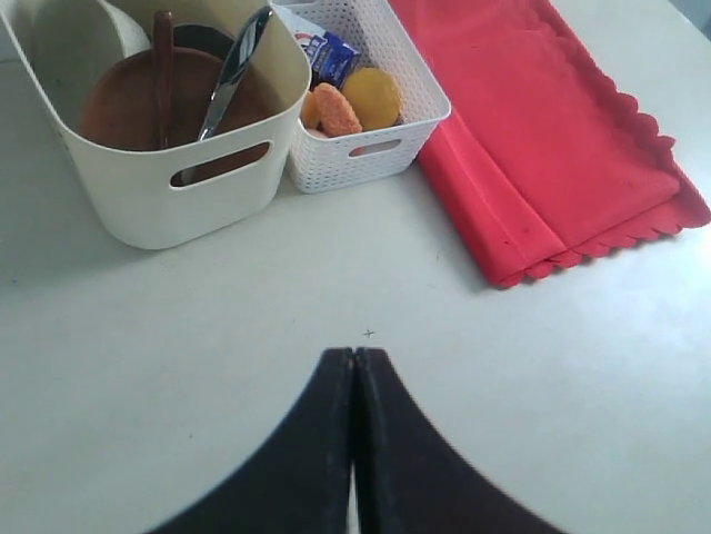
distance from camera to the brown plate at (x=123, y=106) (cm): 42.0
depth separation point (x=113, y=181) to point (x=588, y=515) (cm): 6.4
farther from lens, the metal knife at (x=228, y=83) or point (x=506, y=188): point (x=506, y=188)
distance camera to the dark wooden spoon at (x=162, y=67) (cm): 40.8
